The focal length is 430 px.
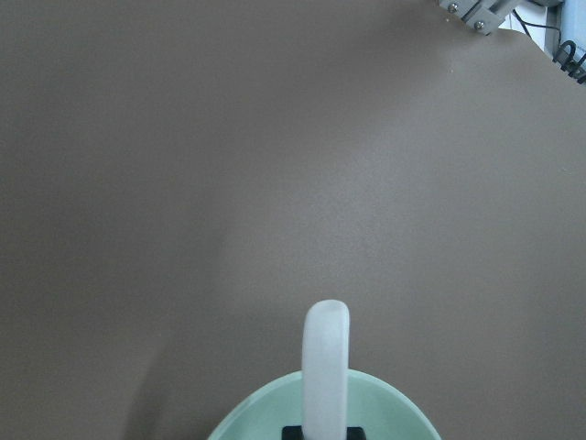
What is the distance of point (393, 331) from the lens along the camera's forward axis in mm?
279

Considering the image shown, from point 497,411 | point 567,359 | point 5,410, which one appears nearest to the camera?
point 5,410

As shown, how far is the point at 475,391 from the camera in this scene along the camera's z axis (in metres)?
0.29

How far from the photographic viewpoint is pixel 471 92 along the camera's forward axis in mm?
397

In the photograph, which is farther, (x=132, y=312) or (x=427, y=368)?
(x=427, y=368)

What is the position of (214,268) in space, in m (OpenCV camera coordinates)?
(-0.046, 0.027, 0.250)

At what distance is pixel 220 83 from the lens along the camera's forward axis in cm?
29.6

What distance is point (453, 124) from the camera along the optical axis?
14.65 inches

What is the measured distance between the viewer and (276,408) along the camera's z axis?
0.661 ft

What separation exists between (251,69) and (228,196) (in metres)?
0.10

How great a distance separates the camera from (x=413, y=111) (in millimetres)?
359

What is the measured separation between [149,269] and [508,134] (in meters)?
0.34

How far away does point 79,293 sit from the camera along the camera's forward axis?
0.22 meters

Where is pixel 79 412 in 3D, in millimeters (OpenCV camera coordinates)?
(-102, 90, 201)

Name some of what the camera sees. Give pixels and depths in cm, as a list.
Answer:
- spoon (328, 366): 15.8 cm

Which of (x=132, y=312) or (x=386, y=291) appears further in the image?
(x=386, y=291)

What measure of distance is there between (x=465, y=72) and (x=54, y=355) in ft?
1.31

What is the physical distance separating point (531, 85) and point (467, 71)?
0.09 metres
